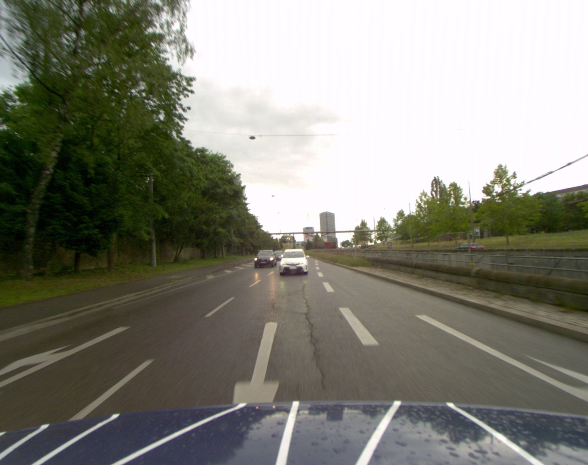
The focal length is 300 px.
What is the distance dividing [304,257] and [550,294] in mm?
14397

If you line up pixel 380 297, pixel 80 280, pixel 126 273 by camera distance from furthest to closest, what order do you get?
pixel 126 273
pixel 80 280
pixel 380 297

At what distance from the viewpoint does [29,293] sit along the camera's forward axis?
1131cm

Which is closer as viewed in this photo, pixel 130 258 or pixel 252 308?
pixel 252 308

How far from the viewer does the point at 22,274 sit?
12790 mm

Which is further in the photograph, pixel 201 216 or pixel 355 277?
pixel 201 216

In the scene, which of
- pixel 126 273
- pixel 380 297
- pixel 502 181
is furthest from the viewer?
pixel 502 181

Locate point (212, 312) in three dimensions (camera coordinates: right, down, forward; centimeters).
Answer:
(-227, 224, 822)

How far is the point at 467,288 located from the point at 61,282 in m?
16.7

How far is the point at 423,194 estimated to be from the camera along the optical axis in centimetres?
7359

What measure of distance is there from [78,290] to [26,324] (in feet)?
17.2

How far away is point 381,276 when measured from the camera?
1426 centimetres

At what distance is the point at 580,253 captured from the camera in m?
20.7

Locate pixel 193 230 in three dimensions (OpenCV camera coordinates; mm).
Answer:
(-9890, -106, 29758)

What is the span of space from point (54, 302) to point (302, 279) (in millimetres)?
10145

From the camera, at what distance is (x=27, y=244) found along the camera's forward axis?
1265 cm

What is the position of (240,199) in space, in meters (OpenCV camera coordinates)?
(-7.64, -4.56, 42.97)

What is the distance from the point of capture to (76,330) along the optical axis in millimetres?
6790

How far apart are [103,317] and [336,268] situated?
51.6 feet

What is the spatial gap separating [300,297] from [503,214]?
46.8 meters

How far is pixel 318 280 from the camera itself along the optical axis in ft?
48.4

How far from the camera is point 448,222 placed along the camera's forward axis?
2560 inches
